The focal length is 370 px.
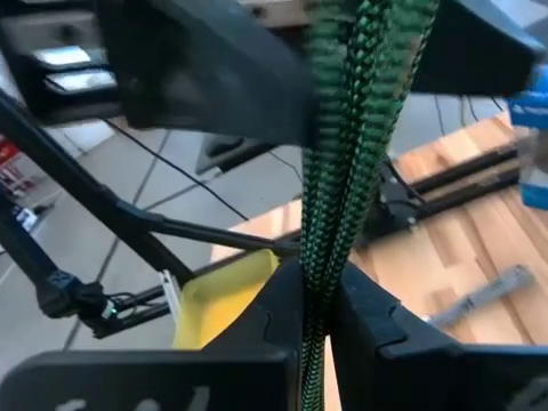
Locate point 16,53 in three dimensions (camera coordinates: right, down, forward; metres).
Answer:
(-0.076, -0.045, 0.110)

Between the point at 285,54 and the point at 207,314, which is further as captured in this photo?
the point at 207,314

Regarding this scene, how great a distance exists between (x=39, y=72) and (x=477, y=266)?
52.9cm

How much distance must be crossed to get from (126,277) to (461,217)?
2.47 meters

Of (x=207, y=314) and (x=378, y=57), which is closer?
(x=378, y=57)

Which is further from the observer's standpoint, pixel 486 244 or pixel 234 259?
pixel 234 259

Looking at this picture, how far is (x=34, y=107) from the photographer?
4.71 inches

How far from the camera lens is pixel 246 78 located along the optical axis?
0.289ft

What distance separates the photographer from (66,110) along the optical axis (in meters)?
0.13

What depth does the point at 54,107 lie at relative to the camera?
0.410 feet

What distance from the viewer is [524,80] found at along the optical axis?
3.78 inches

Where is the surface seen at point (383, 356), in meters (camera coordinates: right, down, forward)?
(0.018, 0.024, 0.059)

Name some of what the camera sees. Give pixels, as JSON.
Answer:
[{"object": "cord", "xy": [343, 148]}]

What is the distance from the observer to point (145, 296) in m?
0.80

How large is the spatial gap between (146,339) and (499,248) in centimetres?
192.6

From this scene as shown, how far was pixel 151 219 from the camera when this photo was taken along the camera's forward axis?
0.60 meters

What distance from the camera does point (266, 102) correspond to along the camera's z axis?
0.09m

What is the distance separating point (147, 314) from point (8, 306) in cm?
324.7
